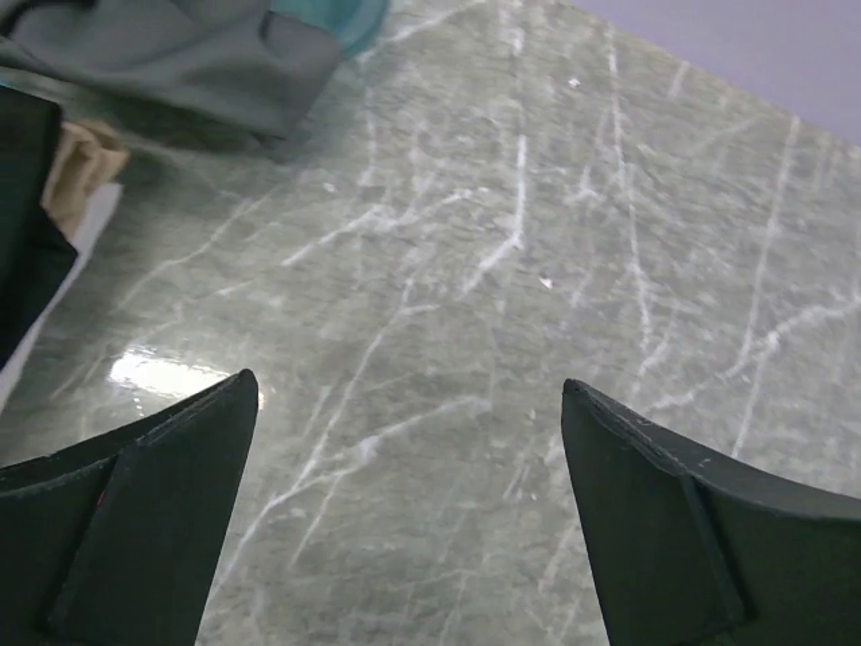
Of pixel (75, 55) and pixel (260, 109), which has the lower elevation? Pixel (260, 109).
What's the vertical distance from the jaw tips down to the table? 19.2 cm.
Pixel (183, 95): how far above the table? 9.0 cm.
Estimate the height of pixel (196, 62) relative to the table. 10.1 cm.
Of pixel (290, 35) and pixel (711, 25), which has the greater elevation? Pixel (290, 35).
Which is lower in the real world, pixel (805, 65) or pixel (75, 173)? Pixel (805, 65).
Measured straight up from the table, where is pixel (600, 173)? 0.0 cm.
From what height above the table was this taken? 33.5 cm.
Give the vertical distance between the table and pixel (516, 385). 0.0 cm.
